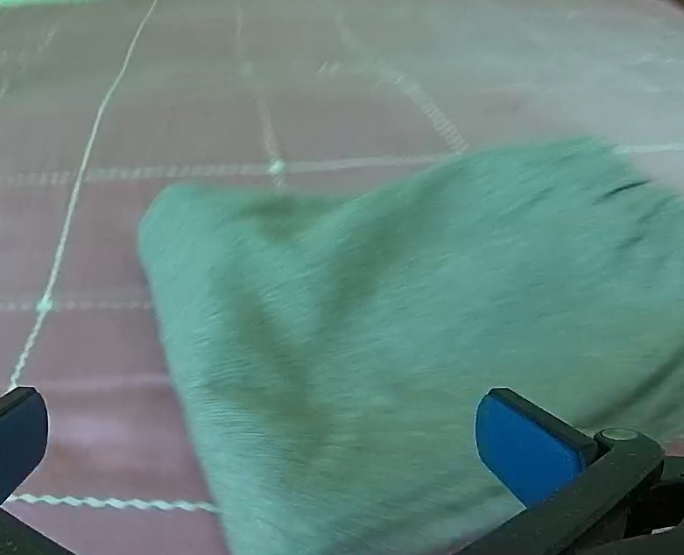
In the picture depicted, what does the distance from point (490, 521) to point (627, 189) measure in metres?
0.240

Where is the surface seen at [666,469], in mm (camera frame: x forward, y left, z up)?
(92, -52, -30)

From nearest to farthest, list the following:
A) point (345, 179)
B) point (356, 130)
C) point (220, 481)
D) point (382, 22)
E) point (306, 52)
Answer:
point (220, 481) → point (345, 179) → point (356, 130) → point (306, 52) → point (382, 22)

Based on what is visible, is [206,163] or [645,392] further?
[206,163]

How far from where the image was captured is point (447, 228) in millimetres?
367

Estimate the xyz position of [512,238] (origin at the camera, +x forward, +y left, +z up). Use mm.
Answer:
(356, -95, 21)

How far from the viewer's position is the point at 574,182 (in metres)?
0.385

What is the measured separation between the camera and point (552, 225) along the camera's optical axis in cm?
36.1

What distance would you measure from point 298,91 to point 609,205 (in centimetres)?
36.2

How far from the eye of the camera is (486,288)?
33.1 centimetres

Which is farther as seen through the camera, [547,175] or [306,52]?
[306,52]

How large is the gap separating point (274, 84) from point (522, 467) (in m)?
0.583

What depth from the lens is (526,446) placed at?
0.399 ft

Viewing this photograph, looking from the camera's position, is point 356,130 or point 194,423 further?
point 356,130

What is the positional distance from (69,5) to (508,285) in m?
1.065

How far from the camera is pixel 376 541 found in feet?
0.701

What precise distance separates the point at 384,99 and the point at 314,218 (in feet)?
0.957

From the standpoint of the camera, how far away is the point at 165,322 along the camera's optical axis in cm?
32.0

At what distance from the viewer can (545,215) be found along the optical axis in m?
0.368

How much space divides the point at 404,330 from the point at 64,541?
0.182m

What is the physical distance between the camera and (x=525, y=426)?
122mm

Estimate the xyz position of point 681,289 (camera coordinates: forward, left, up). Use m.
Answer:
(0.317, -0.182, -0.008)

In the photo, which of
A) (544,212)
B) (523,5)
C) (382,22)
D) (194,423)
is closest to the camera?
(194,423)
